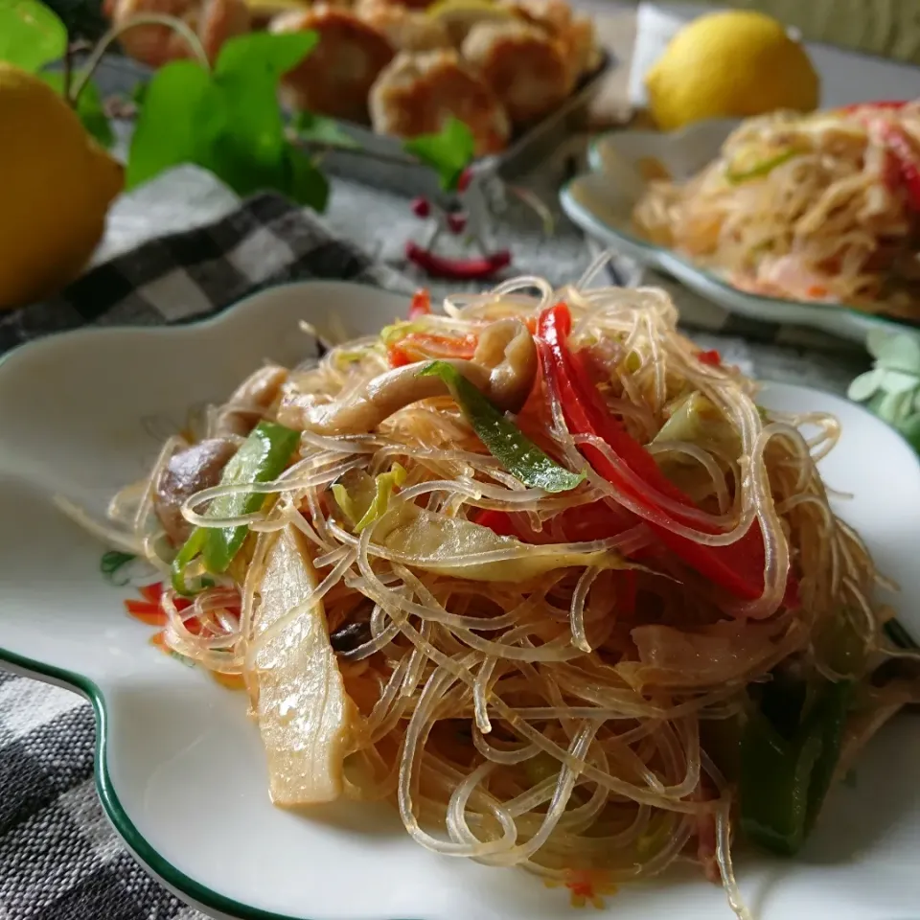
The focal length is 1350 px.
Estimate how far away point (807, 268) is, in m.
0.478
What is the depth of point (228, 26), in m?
0.573
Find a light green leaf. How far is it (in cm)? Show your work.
Location: (229, 121)
Edge pixels: (139, 117), (283, 123)
Size in the image = √((283 − 139)² + (123 − 117)²) = 144 px
Actual size ≈ 5.1 cm
Depth = focal length × actual size ÷ size in the image = 1350 × 5.1 ÷ 144 = 47.8 cm
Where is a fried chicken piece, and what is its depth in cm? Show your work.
Location: (437, 100)
Edge pixels: (376, 82), (507, 119)
Size in the image = √((507 − 376)² + (119 − 82)²) = 136 px
Actual size ≈ 5.4 cm
Depth = focal length × actual size ÷ size in the image = 1350 × 5.4 ÷ 136 = 53.6 cm
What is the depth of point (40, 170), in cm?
41.9
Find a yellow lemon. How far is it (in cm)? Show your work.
Location: (729, 71)
Edge pixels: (645, 82), (810, 61)
Size in the image = √((810 − 645)² + (82 − 61)²) = 166 px
Actual size ≈ 6.9 cm
Depth = focal length × actual size ÷ size in the image = 1350 × 6.9 ÷ 166 = 56.1 cm
